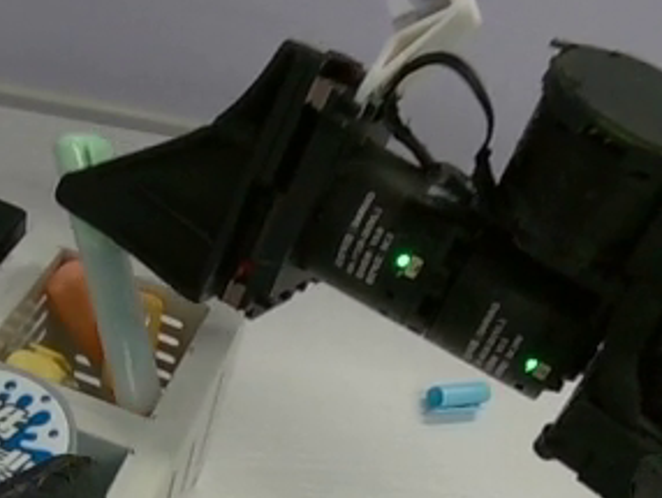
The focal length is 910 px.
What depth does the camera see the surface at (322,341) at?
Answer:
Looks like 0.615 m.
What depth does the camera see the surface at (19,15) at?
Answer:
Looks like 0.716 m.
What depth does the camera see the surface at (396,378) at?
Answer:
Looks like 0.607 m.
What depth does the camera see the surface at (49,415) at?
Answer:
Looks like 0.318 m.
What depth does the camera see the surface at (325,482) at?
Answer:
Looks like 0.529 m.
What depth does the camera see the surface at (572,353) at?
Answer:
Looks like 0.314 m.
